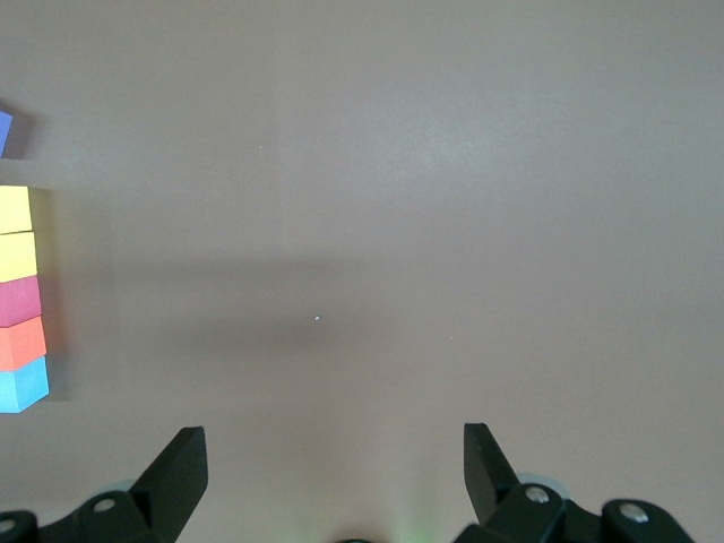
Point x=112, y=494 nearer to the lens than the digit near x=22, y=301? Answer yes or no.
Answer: yes
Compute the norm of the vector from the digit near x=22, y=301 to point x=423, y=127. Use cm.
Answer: Estimated: 59.4 centimeters.
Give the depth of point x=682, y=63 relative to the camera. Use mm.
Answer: Roughly 565 millimeters from the viewpoint.
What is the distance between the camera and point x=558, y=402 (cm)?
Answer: 65.1 centimeters or so.
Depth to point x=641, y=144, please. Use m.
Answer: Roughly 0.584 meters from the viewpoint.
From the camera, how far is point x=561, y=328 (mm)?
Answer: Its depth is about 631 millimeters.
